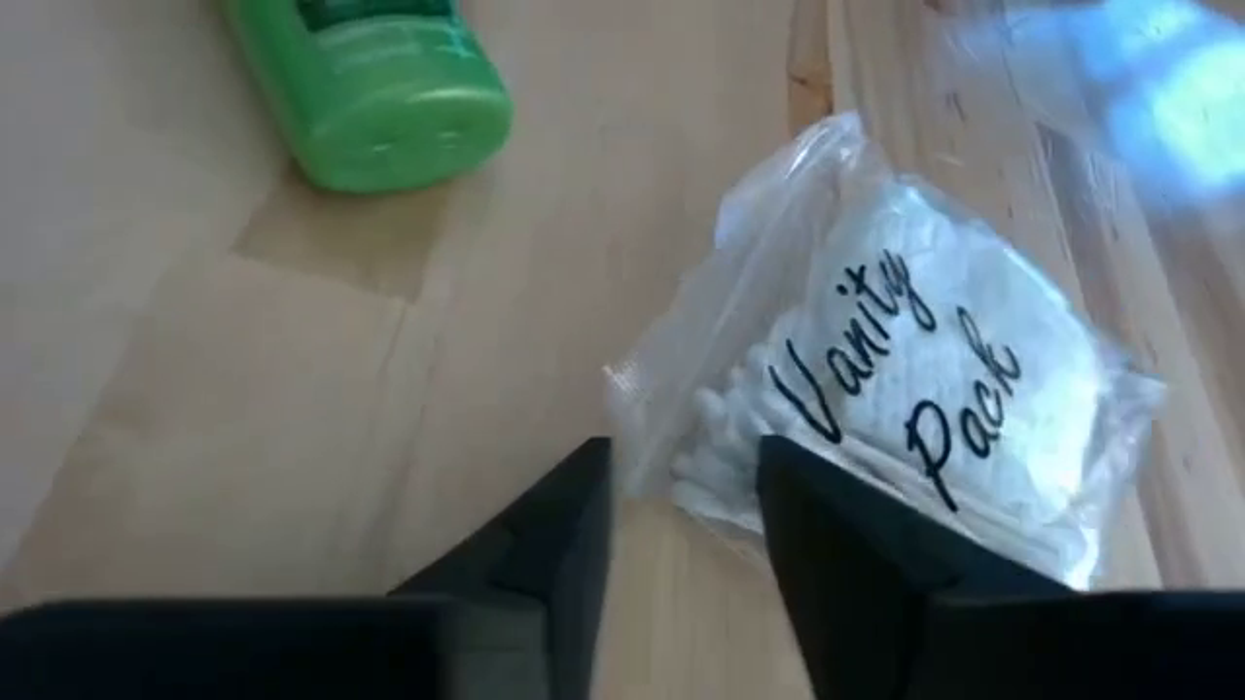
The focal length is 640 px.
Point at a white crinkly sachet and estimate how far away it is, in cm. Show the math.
Location: (915, 370)
Edge pixels: (693, 270), (1098, 553)
Apparent span = √((1098 - 693)² + (553 - 270)²) = 494 px
Actual span ≈ 9.1 cm
Depth = focal length × actual span / apparent span = 640 × 9.1 / 494 = 11.8 cm
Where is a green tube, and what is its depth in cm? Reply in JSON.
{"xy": [370, 88], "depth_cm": 9.9}
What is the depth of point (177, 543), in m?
0.083
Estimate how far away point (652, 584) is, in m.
0.104
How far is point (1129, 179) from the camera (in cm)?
22.6
